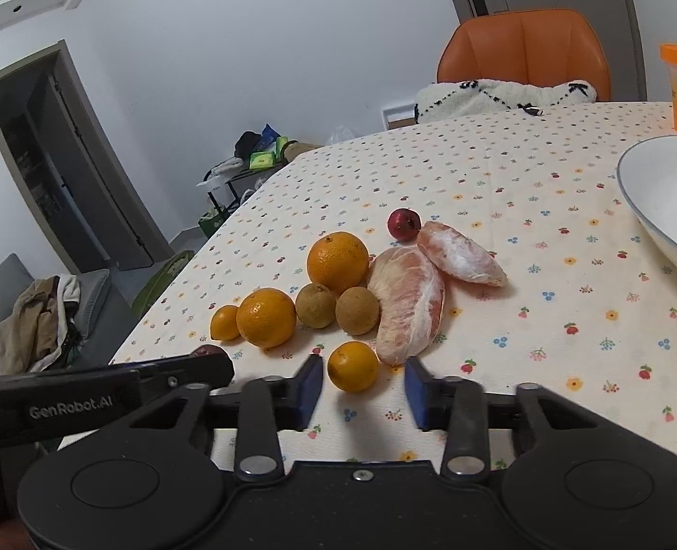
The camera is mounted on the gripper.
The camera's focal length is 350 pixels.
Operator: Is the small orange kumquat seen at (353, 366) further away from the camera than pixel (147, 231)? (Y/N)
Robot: N.
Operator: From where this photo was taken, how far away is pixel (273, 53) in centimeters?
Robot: Around 157 cm.
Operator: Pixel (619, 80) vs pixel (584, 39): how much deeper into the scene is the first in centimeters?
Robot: By about 54 cm.
